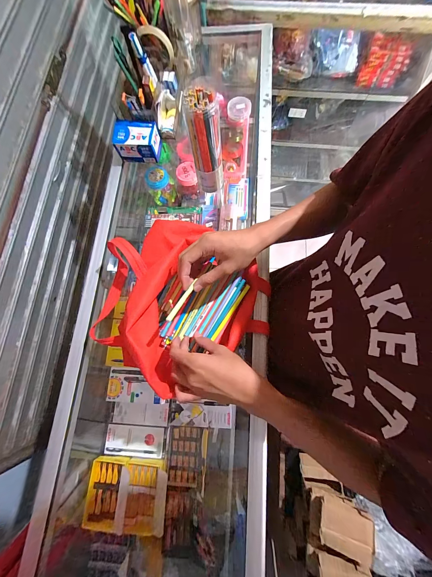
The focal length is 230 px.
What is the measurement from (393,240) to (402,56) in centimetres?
100.2

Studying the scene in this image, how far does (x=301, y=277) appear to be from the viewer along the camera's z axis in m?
0.38

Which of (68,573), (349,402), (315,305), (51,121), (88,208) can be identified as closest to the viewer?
(349,402)

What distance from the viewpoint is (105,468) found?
0.54 meters

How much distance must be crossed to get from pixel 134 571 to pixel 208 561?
0.20 metres

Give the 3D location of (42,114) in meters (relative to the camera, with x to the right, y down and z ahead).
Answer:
(-0.545, -0.547, 0.721)

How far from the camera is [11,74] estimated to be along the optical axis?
619mm

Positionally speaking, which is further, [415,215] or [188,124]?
[188,124]

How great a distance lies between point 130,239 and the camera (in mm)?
718

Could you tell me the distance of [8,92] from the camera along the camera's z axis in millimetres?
615

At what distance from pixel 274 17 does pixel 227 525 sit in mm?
1516

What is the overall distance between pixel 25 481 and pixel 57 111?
4.178ft

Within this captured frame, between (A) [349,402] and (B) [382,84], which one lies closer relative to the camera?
(A) [349,402]

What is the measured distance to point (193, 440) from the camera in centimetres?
58.7

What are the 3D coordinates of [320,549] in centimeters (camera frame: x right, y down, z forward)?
(23.6, 58.8, 51.6)

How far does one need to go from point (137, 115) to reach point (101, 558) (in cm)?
98.7

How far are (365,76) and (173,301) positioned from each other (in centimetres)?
105.6

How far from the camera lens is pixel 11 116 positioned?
628mm

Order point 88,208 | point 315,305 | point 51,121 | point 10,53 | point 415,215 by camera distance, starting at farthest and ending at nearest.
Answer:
point 88,208
point 51,121
point 10,53
point 315,305
point 415,215

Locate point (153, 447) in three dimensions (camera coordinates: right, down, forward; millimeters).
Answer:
(-151, 386, 555)

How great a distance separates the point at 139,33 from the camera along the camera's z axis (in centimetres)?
48.6

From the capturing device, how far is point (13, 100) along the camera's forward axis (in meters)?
0.63
